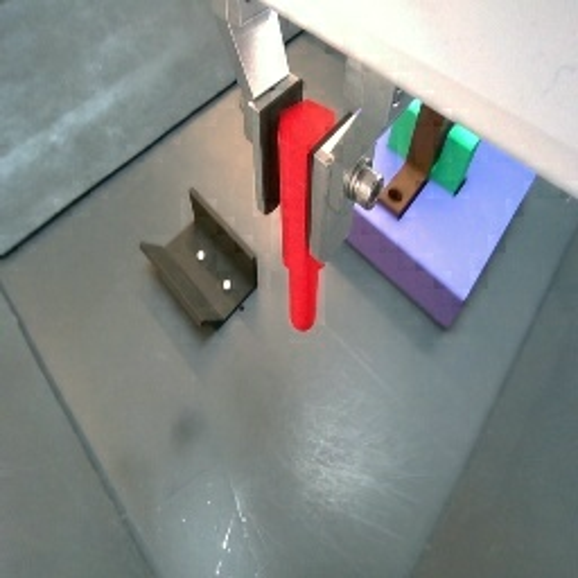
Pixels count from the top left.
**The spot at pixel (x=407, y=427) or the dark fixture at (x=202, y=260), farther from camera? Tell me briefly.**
Farther: the dark fixture at (x=202, y=260)

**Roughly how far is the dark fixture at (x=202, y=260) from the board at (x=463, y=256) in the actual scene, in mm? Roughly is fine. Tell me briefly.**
About 317 millimetres apart.

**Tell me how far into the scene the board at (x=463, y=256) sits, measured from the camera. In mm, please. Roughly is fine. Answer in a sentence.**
It's about 401 millimetres away.

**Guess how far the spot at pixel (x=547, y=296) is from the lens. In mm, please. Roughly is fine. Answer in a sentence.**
It's about 433 millimetres away.

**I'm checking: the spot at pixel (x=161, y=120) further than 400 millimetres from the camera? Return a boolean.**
True

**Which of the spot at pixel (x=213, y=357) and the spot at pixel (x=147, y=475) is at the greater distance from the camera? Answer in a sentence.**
The spot at pixel (x=213, y=357) lies farther out.

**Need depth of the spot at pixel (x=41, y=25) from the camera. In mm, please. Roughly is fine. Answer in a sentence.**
That's 475 millimetres.

